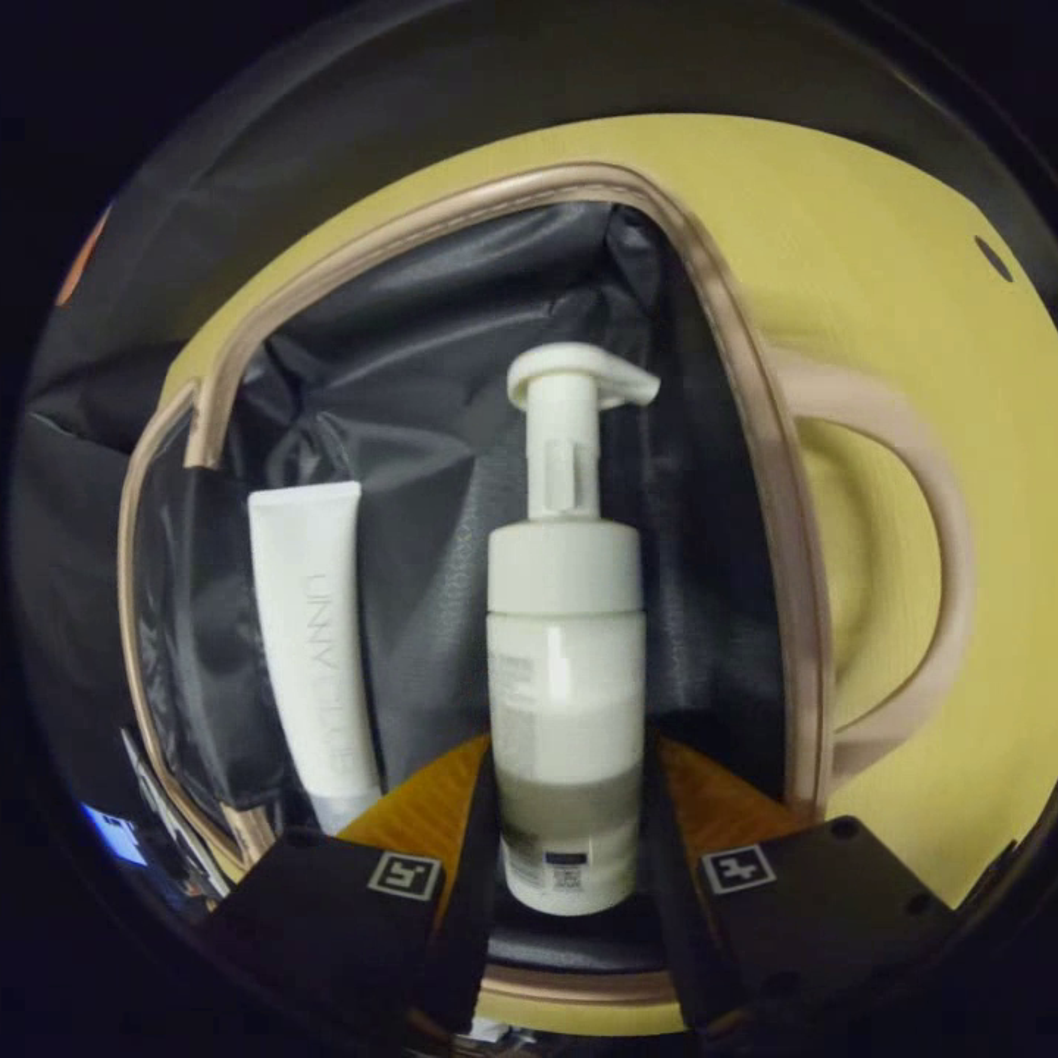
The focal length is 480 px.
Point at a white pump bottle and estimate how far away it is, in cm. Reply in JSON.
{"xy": [566, 647], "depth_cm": 10.3}
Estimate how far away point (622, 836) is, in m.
0.10
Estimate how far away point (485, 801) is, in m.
0.10
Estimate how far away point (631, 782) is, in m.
0.10
